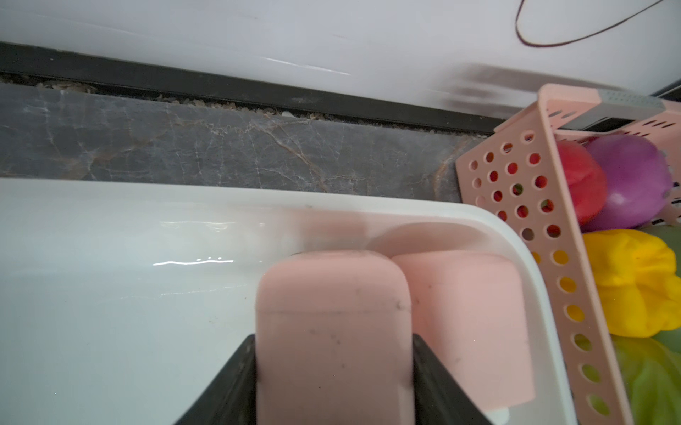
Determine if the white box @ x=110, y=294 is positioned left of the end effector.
yes
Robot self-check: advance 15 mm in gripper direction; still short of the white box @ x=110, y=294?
yes
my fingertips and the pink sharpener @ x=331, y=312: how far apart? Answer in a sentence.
Distance from the claw tips to the pink sharpener @ x=331, y=312 is estimated at 3 cm.
